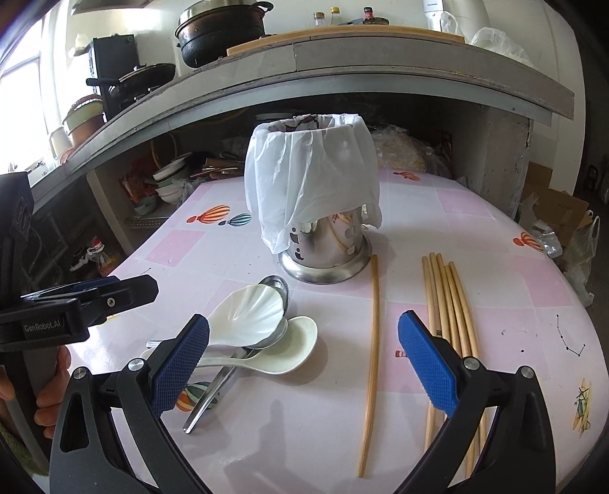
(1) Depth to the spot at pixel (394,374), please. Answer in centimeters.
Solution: 16.8 cm
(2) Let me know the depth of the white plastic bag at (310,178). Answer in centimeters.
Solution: 18.6 cm
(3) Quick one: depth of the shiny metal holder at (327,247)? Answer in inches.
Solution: 9.9 in
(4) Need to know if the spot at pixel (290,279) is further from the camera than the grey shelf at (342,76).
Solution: no
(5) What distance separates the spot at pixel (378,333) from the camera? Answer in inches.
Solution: 7.9 in
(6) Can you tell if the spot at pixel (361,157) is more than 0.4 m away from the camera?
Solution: no
